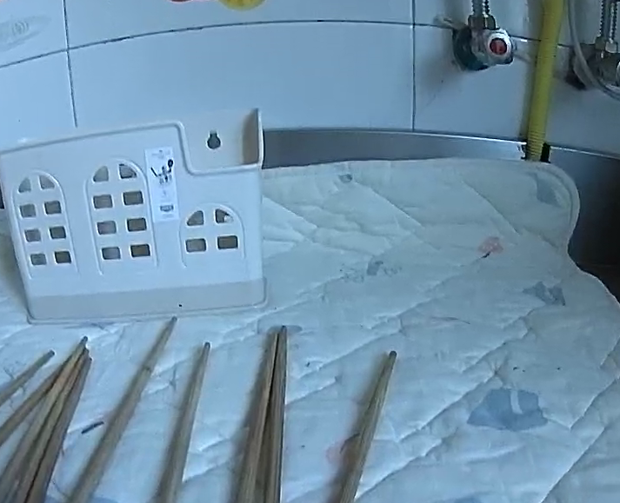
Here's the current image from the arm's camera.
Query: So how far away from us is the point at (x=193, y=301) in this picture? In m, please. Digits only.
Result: 0.383
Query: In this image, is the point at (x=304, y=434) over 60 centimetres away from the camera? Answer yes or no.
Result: No
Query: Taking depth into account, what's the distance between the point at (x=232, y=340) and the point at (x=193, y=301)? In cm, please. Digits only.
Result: 5.5
